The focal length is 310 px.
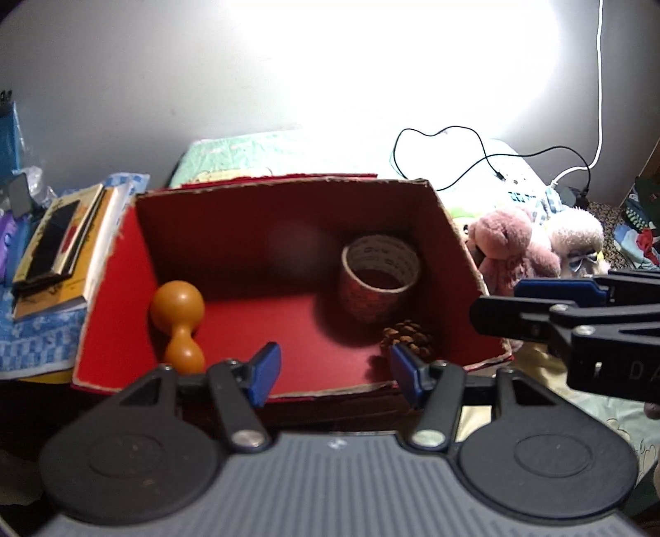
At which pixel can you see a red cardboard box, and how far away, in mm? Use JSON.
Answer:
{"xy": [264, 207], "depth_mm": 270}

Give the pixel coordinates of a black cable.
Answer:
[485,158]

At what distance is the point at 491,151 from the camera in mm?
620

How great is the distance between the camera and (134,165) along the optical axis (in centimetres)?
53.8

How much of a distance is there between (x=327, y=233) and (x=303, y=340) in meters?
0.11

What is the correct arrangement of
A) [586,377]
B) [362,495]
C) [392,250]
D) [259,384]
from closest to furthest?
[362,495], [586,377], [259,384], [392,250]

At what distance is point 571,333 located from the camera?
7.4 cm

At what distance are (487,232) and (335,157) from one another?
13.15 inches

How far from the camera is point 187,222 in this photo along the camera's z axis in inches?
10.35

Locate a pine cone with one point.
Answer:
(408, 337)

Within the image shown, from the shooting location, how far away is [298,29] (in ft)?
1.36

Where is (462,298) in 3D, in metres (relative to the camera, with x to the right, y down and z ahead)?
(0.098, 0.019, 0.234)

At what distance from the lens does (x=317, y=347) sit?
301mm

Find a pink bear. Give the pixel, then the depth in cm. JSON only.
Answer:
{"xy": [512, 244], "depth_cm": 26.6}

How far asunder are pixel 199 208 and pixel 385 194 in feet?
0.57

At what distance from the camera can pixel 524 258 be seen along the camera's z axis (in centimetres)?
27.2

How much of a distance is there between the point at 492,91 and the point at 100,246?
840 millimetres

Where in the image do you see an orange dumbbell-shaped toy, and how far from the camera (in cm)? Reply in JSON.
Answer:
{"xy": [178, 322], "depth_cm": 25.6}

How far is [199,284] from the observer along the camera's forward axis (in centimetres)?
32.7

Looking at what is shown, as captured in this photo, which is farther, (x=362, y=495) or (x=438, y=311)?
(x=438, y=311)

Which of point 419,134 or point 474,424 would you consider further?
point 419,134

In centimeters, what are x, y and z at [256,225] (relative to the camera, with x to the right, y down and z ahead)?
(-8.0, -4.7, 28.4)
